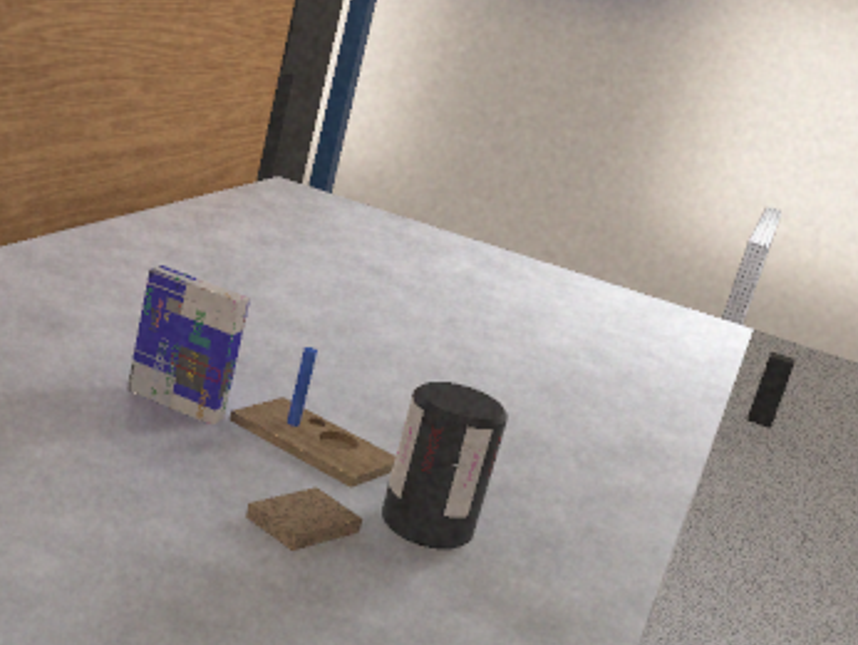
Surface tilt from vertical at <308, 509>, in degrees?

90

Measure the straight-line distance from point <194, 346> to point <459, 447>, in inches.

10.4

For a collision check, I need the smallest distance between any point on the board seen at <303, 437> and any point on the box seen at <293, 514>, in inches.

1.9

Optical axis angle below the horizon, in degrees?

17

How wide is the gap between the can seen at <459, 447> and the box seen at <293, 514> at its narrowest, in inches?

1.0

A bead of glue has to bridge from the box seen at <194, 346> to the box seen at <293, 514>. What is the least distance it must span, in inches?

5.3

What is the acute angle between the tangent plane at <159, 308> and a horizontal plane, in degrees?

90

